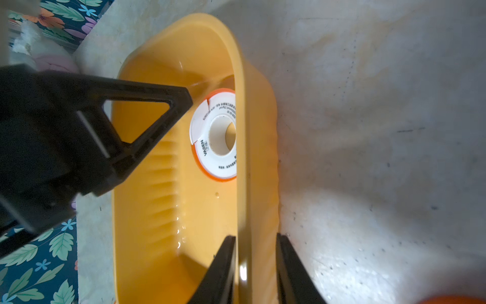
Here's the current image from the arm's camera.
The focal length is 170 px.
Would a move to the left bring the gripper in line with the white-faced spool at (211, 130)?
yep

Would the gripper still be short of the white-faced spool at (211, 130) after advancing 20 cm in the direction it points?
nope

